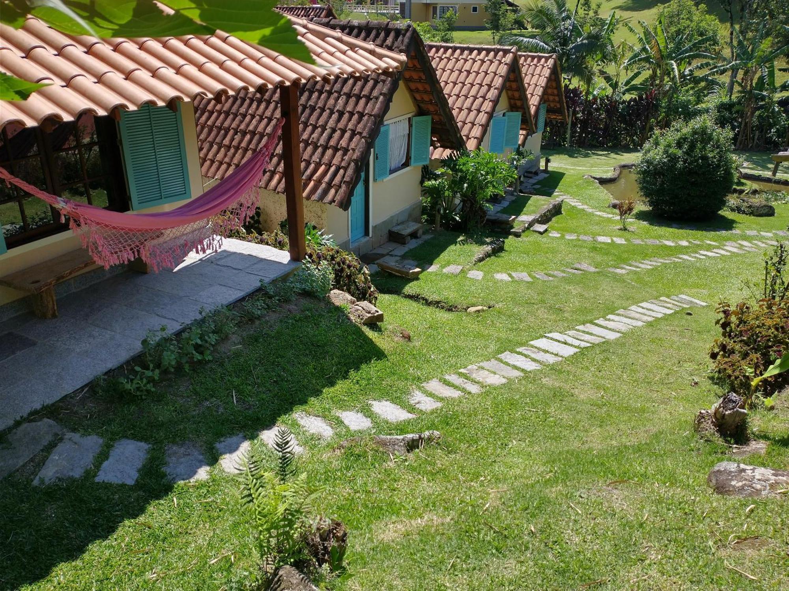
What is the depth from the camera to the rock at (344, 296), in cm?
748.0
